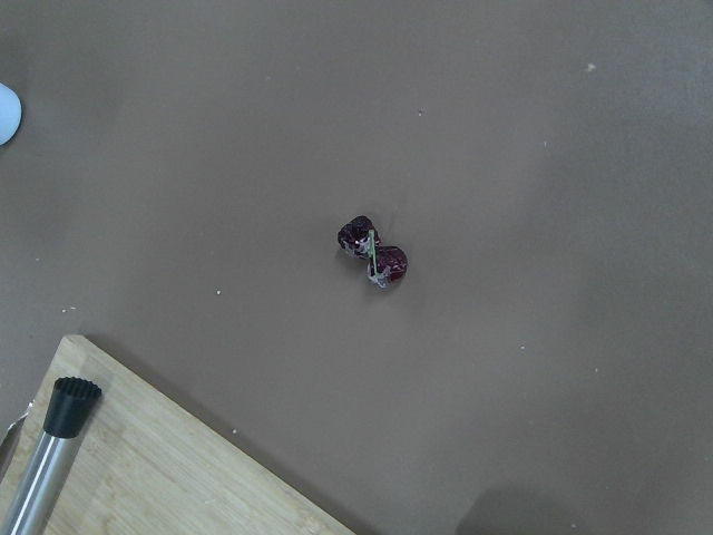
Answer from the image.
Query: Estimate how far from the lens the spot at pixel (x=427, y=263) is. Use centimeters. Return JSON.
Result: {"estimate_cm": 33.4}
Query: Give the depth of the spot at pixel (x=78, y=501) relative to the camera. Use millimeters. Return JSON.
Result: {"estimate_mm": 384}
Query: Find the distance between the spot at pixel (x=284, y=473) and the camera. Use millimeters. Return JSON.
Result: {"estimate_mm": 350}
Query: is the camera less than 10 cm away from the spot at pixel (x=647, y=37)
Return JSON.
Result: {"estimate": false}
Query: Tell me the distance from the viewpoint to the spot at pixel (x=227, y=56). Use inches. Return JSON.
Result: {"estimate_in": 16.0}
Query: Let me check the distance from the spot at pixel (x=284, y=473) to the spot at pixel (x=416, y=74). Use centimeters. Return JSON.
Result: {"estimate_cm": 28.6}
